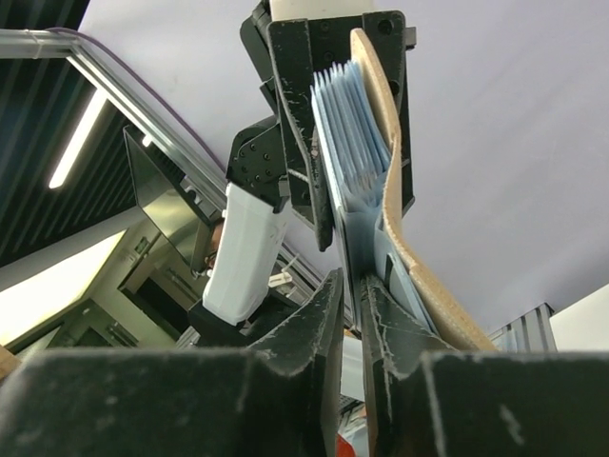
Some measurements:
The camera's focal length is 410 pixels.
The Euclidean distance from the gripper fingertips to the thin pale sheet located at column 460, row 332 is 6 centimetres.
